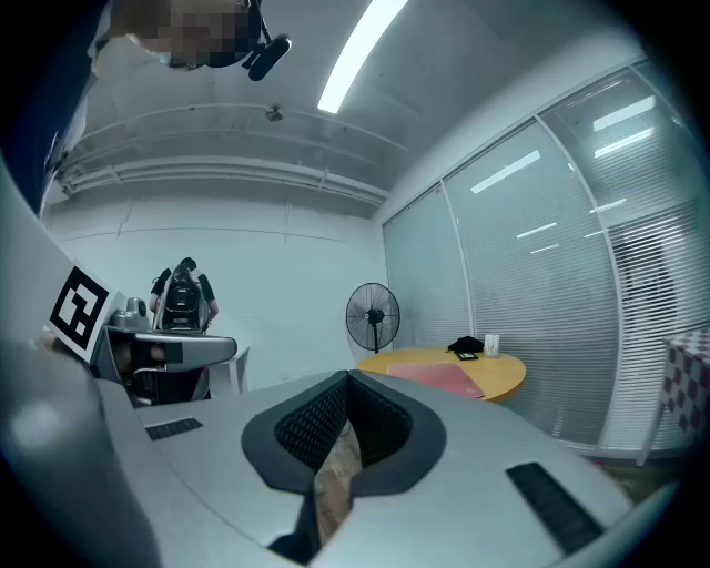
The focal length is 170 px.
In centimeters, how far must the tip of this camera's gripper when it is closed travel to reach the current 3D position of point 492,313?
140.3

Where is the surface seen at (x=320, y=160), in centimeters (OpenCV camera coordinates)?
(-47.9, -183.4, 204.5)

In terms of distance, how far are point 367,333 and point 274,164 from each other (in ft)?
6.907

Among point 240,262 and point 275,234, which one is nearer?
point 240,262

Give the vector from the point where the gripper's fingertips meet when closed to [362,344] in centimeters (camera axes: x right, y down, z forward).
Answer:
(10.9, 60.9, 178.5)

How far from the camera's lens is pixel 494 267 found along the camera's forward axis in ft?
3.369

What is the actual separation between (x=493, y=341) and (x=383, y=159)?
105.04 inches

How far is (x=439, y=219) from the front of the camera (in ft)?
4.753

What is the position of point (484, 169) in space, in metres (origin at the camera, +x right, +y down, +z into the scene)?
(1.076, -0.977, 0.997)

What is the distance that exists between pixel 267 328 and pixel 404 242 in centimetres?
181.8

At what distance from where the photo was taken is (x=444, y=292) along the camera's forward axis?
4.686 ft

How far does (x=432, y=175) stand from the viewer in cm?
146.2

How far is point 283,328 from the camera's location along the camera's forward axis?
1725mm

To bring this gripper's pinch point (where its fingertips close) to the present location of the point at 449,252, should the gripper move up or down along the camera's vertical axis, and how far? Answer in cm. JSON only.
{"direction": "up", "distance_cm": 37.3}

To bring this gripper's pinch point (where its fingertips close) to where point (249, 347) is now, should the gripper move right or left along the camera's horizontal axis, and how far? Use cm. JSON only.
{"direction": "left", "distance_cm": 108.9}

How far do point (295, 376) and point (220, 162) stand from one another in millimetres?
2383

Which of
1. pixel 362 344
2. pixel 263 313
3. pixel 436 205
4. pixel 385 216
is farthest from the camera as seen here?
pixel 385 216

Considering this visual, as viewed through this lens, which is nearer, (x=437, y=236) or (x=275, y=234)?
(x=437, y=236)

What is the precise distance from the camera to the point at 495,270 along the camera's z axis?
40.20 inches

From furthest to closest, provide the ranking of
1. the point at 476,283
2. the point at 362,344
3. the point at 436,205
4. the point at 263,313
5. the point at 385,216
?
1. the point at 385,216
2. the point at 362,344
3. the point at 263,313
4. the point at 436,205
5. the point at 476,283

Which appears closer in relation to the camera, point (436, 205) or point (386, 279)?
point (436, 205)

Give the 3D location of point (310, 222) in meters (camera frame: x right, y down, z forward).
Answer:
(-0.559, -0.842, 2.040)

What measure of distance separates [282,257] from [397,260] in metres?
1.372

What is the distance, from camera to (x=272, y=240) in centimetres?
181.1

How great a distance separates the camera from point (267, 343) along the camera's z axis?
5.358 feet

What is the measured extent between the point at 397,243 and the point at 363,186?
868 mm

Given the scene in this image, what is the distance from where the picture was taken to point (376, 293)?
1.885m
